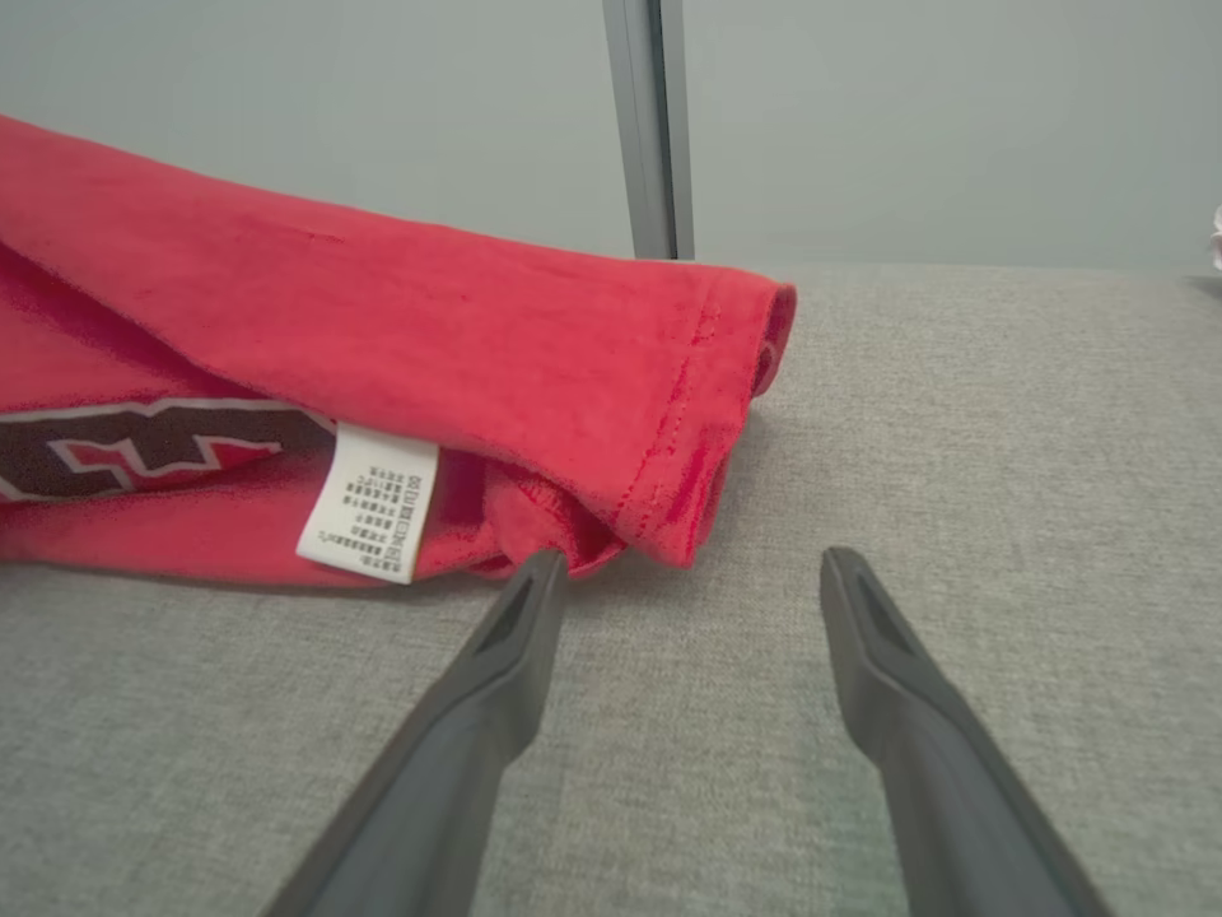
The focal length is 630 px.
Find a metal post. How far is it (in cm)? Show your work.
Pixel: (644, 129)
Opposite edges: (619, 131), (687, 127)
Span in pixels = sqrt((687 - 619)^2 + (131 - 127)^2) = 68 px
Physical span: about 6.4 cm
Depth = focal length * physical span / span in pixels = 630 * 6.4 / 68 = 59.3 cm
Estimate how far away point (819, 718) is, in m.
0.11
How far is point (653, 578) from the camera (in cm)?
13.9
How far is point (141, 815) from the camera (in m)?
0.11
